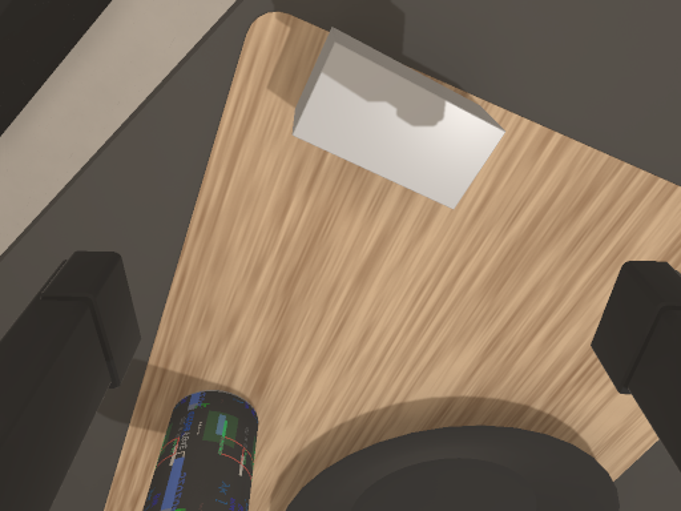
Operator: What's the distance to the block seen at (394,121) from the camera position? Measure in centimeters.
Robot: 19.4 centimeters
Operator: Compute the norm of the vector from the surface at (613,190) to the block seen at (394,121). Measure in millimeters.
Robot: 130 millimeters
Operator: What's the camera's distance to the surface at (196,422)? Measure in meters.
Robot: 0.287 meters
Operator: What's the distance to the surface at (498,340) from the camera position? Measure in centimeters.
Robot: 30.1 centimeters
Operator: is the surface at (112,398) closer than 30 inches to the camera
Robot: Yes
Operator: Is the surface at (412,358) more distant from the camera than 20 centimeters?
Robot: Yes
